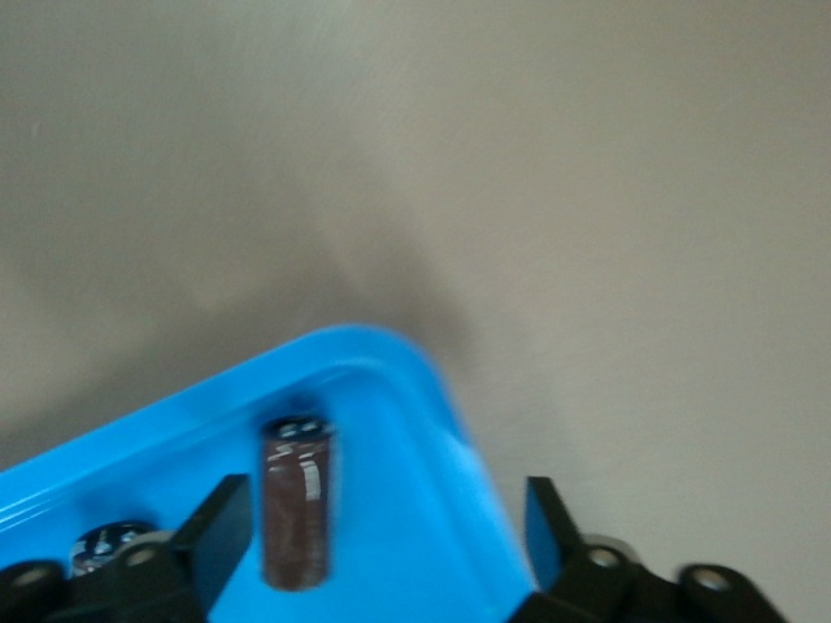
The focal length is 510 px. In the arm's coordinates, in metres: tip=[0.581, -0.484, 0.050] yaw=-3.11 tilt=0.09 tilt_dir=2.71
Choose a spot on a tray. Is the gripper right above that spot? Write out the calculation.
Tray: at (416, 519)
Going straight down, the gripper lands at: (386, 452)
Error right in the image ≈ 0.012 m
Error up in the image ≈ -0.031 m
Image right, in the arm's axes = (cos(yaw), sin(yaw)) = (cos(-3.11), sin(-3.11)) = (-1.000, -0.032)
Image up, in the arm's axes = (-sin(yaw), cos(yaw)) = (0.032, -1.000)
Move = error right * image right + error up * image up = 0.012 * (-1.000, -0.032) + (-0.031) * (0.032, -1.000) = (-0.013, 0.031) m
Target = tip + move = (0.581, -0.484) + (-0.013, 0.031) = (0.568, -0.453) m
Distance to move = sqrt((-0.013)^2 + 0.031^2) = 0.034 m
Lined up (within 0.02 m)? 0.034 >= 0.02, so no
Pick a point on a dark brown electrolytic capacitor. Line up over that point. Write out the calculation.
Dark brown electrolytic capacitor: at (297, 500)
Going straight down, the gripper lands at: (386, 452)
Error right in the image ≈ -0.032 m
Error up in the image ≈ -0.006 m
Image right, in the arm's axes = (cos(yaw), sin(yaw)) = (cos(-3.11), sin(-3.11)) = (-1.000, -0.032)
Image up, in the arm's axes = (-sin(yaw), cos(yaw)) = (0.032, -1.000)
Move = error right * image right + error up * image up = -0.032 * (-1.000, -0.032) + (-0.006) * (0.032, -1.000) = (0.032, 0.007) m
Target = tip + move = (0.581, -0.484) + (0.032, 0.007) = (0.613, -0.477) m
Distance to move = sqrt(0.032^2 + 0.007^2) = 0.033 m
Lined up to begin with (within 0.02 m)? 0.033 >= 0.02, so no
